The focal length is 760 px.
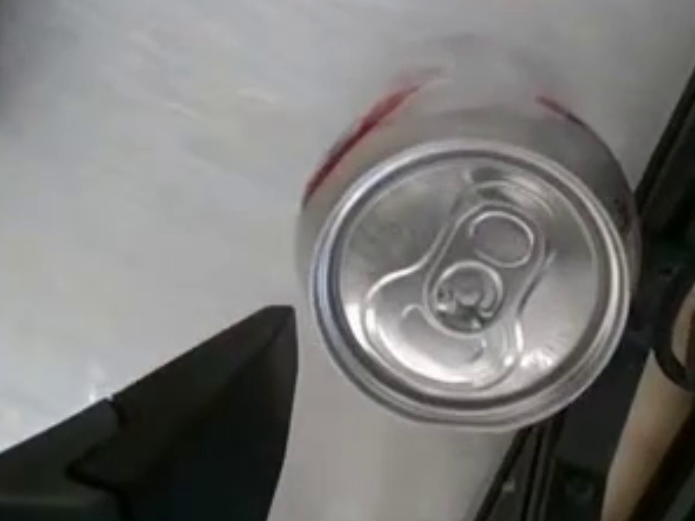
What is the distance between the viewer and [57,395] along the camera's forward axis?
11.91 inches

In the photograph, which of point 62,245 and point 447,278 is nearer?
point 447,278

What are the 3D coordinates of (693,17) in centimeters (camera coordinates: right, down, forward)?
(10.7, -7.5, 22.1)

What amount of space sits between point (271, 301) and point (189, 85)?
0.080 m

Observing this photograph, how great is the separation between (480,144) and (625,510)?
193 millimetres

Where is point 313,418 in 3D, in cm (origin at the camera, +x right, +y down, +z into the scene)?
(-1.2, 5.9, 29.1)

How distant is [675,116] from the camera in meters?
0.230

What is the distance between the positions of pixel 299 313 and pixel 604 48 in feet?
0.451

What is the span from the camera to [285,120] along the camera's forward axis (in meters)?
0.251

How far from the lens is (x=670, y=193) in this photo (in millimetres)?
220

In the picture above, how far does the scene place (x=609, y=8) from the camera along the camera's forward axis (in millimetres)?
224

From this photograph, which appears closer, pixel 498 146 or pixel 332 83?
pixel 498 146

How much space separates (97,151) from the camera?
0.264m

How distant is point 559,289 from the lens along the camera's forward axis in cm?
13.3

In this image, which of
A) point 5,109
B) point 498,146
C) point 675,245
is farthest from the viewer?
point 5,109

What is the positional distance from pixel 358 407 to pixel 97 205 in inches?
4.63

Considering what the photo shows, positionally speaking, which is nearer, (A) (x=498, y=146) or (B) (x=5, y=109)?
(A) (x=498, y=146)

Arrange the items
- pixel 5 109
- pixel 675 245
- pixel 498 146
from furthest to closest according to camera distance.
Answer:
pixel 5 109 → pixel 675 245 → pixel 498 146

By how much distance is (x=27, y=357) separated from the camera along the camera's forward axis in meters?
0.298

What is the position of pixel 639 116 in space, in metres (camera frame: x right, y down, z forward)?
(0.094, -0.046, 0.234)

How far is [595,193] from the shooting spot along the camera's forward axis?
0.126m

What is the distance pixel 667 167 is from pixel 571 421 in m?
0.085
